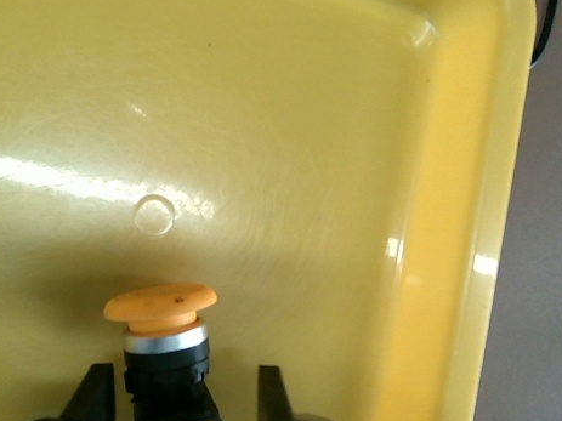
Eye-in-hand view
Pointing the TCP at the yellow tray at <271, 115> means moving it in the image up.
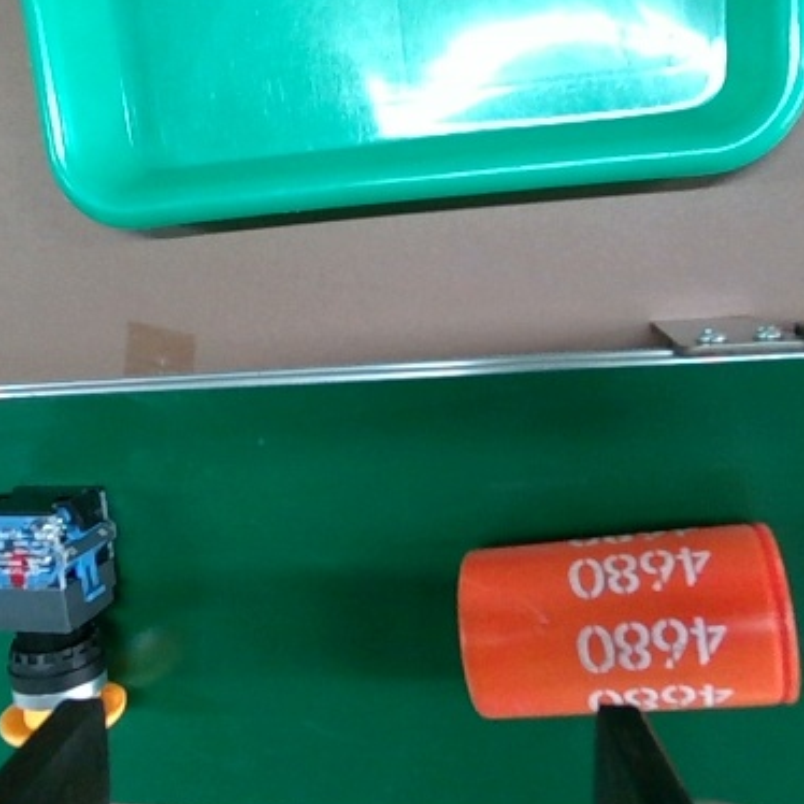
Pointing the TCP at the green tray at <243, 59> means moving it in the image up.
